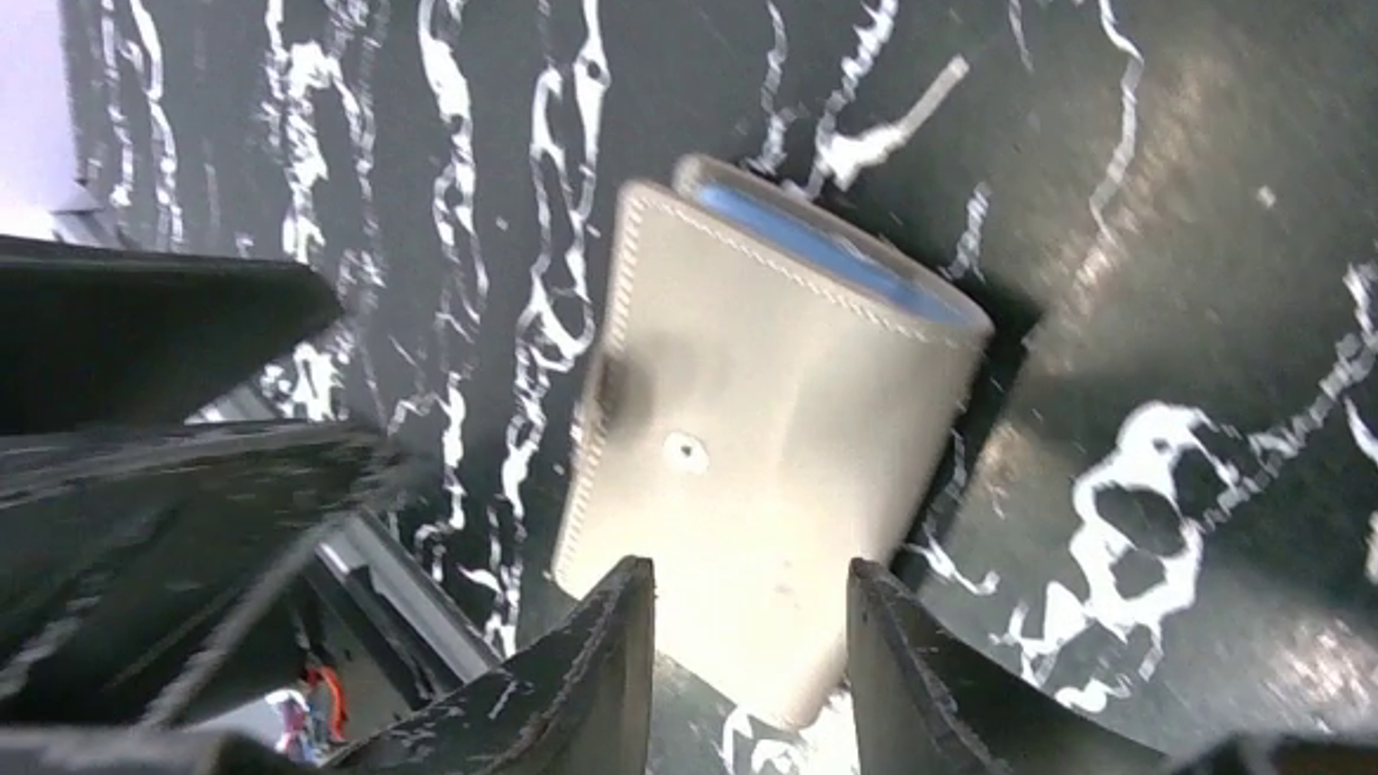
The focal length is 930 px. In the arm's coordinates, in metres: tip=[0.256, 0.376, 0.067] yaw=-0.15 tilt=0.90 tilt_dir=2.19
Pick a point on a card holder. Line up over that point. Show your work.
Card holder: at (781, 372)
Going straight down, the gripper lands at: (896, 523)
Gap right in the picture ~ -0.018 m
Gap up in the picture ~ 0.029 m
Picture right, in the arm's axes = (cos(yaw), sin(yaw)) = (cos(-0.15), sin(-0.15)) = (0.989, -0.149)
Picture up, in the arm's axes = (-sin(yaw), cos(yaw)) = (0.149, 0.989)
Move = gap right * picture right + gap up * picture up = -0.018 * (0.989, -0.149) + 0.029 * (0.149, 0.989) = (-0.013, 0.031) m
New position = tip + move = (0.256, 0.376) + (-0.013, 0.031) = (0.243, 0.407) m
Distance to move = sqrt((-0.013)**2 + 0.031**2) = 0.034 m
Lined up already (within 0.02 m)? 0.034 >= 0.02, so no
